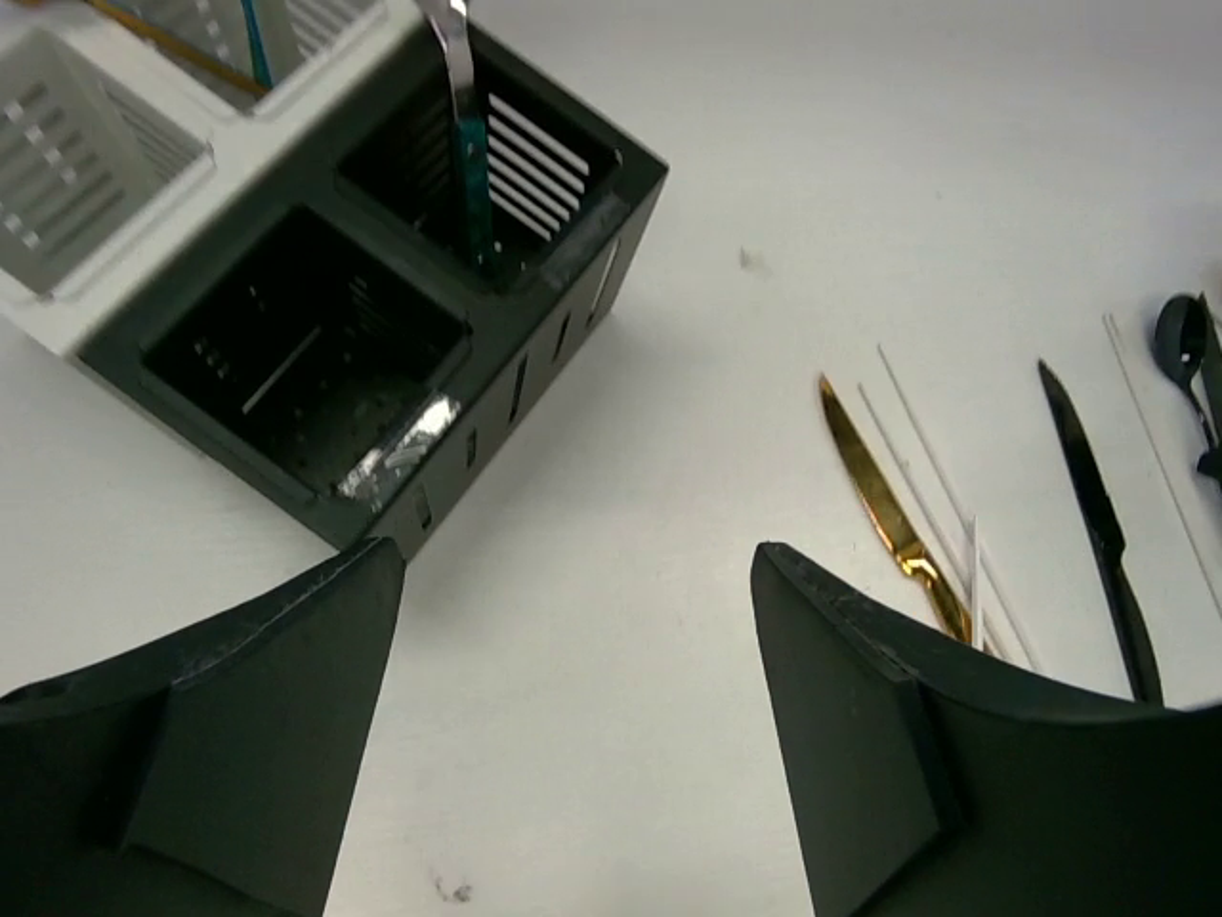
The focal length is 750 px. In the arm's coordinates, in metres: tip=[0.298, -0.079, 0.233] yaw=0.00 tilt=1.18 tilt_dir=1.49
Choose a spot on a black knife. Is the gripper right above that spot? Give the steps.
Black knife: at (1104, 533)
Spot straight below the gripper: (505, 633)
Gap right in the picture ≈ 0.336 m
Gap up in the picture ≈ 0.060 m
Picture right, in the arm's axes = (cos(yaw), sin(yaw)) = (cos(0.00), sin(0.00)) = (1.000, 0.000)
Picture up, in the arm's axes = (-sin(yaw), cos(yaw)) = (0.000, 1.000)
Move = gap right × picture right + gap up × picture up = 0.336 × (1.000, 0.000) + 0.060 × (0.000, 1.000) = (0.336, 0.060) m
Target = tip + move = (0.298, -0.079) + (0.336, 0.060) = (0.634, -0.019) m
Length of the move = √(0.336² + 0.060²) = 0.341 m
Lined up (within 0.02 m)? 0.341 ≥ 0.02, so no
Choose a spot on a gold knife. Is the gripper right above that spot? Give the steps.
Gold knife: at (892, 526)
Spot straight below the gripper: (505, 633)
Gap right in the picture ≈ 0.204 m
Gap up in the picture ≈ 0.060 m
Picture right, in the arm's axes = (cos(yaw), sin(yaw)) = (cos(0.00), sin(0.00)) = (1.000, 0.000)
Picture up, in the arm's axes = (-sin(yaw), cos(yaw)) = (0.000, 1.000)
Move = gap right × picture right + gap up × picture up = 0.204 × (1.000, 0.000) + 0.060 × (0.000, 1.000) = (0.204, 0.060) m
Target = tip + move = (0.298, -0.079) + (0.204, 0.060) = (0.502, -0.019) m
Length of the move = √(0.204² + 0.060²) = 0.213 m
Lined up (within 0.02 m)? 0.213 ≥ 0.02, so no
